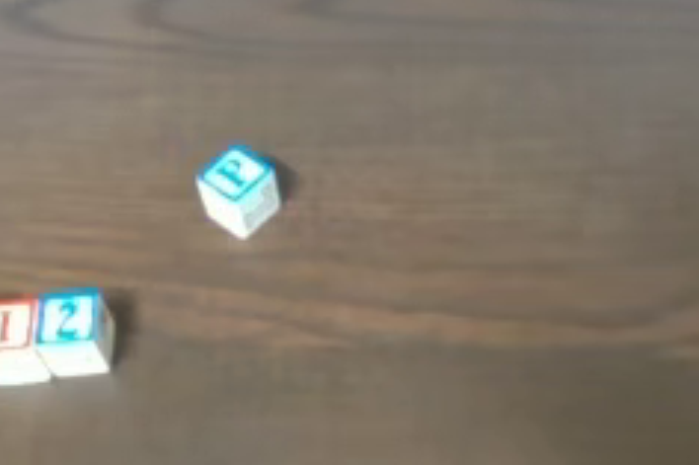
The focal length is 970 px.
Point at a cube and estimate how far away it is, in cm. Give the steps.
Pixel: (235, 182)
Endpoints: (212, 214), (270, 164)
Span in pixels = √((270 − 212)² + (214 − 164)²) = 77 px
Real span ≈ 3.9 cm
Depth = focal length × real span ÷ span in pixels = 970 × 3.9 ÷ 77 = 49.1 cm
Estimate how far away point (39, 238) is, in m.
0.527
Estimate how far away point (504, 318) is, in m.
0.464
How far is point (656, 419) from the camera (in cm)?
42.8
